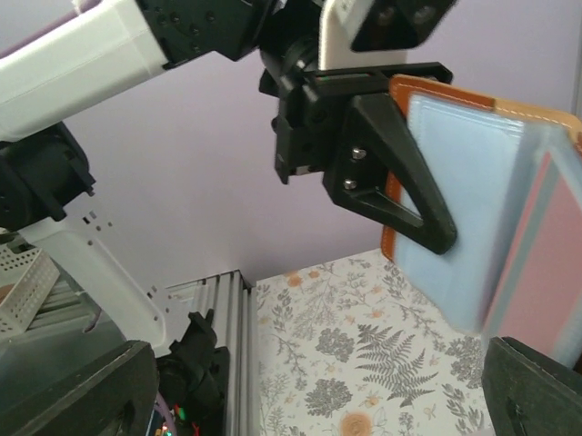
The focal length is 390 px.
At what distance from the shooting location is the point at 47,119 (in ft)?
1.058

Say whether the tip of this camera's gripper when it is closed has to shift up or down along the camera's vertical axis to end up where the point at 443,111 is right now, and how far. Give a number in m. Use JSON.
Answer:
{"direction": "up", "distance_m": 0.079}

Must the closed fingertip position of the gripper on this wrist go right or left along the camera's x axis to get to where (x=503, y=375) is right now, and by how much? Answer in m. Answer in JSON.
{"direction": "right", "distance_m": 0.040}

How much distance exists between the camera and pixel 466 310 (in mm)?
168

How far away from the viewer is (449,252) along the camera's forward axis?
17.2 centimetres

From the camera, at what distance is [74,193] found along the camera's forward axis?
39.1 centimetres

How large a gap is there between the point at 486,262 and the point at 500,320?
2.3cm

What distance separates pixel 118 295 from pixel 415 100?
368 mm

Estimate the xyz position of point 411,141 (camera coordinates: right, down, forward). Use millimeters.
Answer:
(56, -35, 177)

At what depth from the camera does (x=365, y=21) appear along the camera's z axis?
159 millimetres

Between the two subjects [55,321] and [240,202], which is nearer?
[240,202]

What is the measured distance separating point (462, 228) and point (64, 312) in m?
0.900

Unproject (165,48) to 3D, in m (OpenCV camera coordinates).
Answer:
(-0.086, -0.116, 0.273)

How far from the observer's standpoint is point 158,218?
2.465 feet

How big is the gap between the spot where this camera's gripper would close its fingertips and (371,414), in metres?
0.451

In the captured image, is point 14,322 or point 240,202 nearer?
point 240,202

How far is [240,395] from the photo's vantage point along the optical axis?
560 mm

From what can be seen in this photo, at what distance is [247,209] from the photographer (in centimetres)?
75.6

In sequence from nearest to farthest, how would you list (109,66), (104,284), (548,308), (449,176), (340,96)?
(548,308)
(449,176)
(340,96)
(109,66)
(104,284)

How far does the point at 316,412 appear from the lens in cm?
50.5

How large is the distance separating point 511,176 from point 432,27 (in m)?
0.080

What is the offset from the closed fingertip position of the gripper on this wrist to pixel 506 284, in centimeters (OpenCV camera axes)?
(7.6, -0.9, 5.2)

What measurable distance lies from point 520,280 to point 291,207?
63.4 centimetres

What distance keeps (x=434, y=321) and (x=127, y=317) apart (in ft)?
1.394

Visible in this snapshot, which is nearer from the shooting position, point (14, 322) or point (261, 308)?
point (261, 308)

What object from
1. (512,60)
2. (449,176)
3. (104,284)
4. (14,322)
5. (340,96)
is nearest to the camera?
(449,176)

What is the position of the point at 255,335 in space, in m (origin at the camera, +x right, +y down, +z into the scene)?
(-0.058, 0.197, 0.656)
